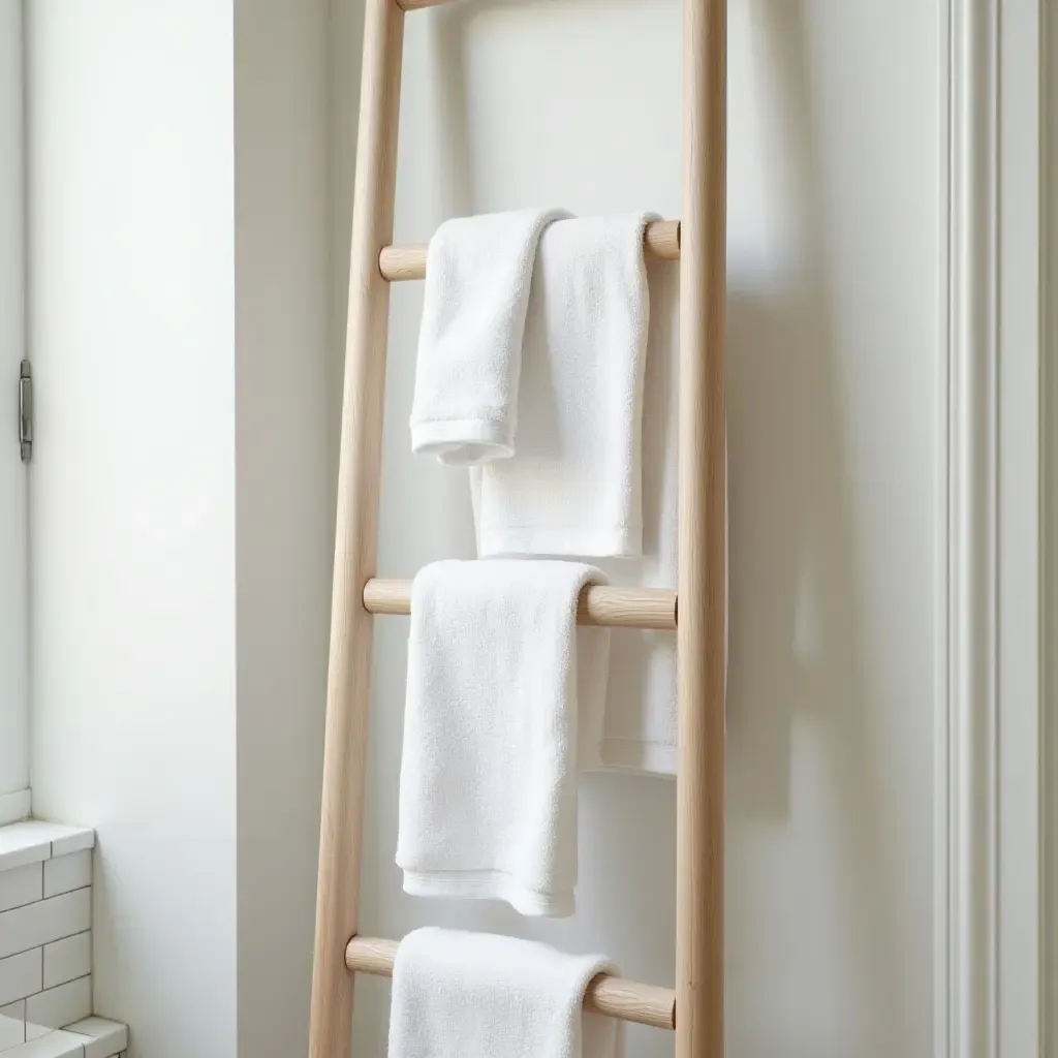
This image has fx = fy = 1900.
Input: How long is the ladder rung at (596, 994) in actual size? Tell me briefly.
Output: 0.35 meters or so.
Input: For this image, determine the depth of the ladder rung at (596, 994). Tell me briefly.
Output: About 1.97 meters.
